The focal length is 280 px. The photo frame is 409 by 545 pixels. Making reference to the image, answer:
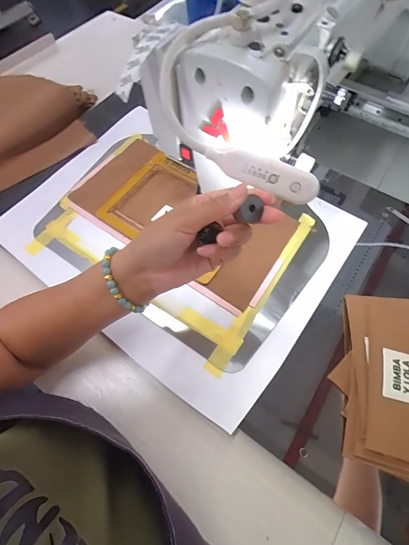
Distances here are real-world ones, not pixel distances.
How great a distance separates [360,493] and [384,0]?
728 mm

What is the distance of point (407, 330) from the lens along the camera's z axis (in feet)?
1.20

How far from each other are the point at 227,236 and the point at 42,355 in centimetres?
26.1

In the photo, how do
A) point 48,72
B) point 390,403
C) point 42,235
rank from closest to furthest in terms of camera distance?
1. point 390,403
2. point 42,235
3. point 48,72

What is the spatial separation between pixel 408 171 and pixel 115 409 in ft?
2.07

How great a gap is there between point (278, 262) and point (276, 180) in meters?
0.19

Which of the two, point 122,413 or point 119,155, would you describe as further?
point 119,155

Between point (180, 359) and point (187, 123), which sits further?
point (180, 359)

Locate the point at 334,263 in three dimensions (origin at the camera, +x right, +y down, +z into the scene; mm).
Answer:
(201, -14, 438)

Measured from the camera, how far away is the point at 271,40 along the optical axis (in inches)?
9.47

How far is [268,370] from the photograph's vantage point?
36.9 cm

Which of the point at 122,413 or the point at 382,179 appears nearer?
the point at 122,413

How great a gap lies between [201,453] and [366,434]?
19.4cm

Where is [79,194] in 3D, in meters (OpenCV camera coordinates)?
(-0.223, -0.140, 0.506)

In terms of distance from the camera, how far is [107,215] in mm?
478

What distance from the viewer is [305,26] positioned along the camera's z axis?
0.25 metres

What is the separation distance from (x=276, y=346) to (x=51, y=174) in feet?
1.61

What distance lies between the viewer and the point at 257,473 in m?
0.34

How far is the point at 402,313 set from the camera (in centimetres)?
38.0

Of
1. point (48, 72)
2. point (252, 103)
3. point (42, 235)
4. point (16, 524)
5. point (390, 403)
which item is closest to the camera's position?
point (16, 524)

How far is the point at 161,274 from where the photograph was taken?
25.2cm

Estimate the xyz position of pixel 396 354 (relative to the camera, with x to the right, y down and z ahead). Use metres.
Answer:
(0.242, 0.103, 0.358)

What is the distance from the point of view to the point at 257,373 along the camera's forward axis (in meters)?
0.37
